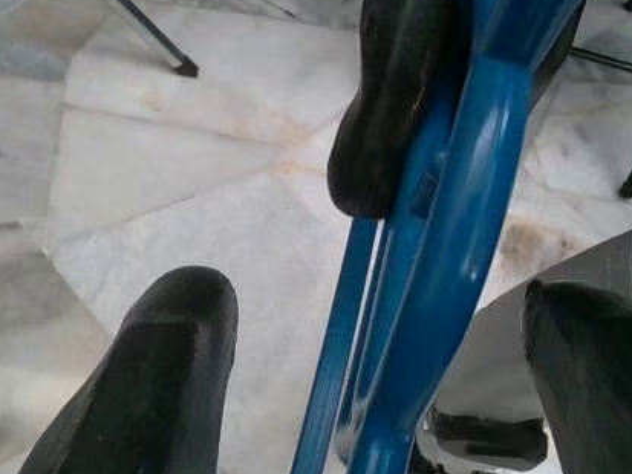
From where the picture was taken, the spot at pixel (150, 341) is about 73mm away.
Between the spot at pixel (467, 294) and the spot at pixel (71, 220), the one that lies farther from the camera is the spot at pixel (71, 220).
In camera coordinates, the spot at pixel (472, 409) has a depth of 394mm.
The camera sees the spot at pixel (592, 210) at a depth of 953mm.
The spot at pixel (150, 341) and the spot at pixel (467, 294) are 38mm apart.
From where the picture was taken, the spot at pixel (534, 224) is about 930mm away.
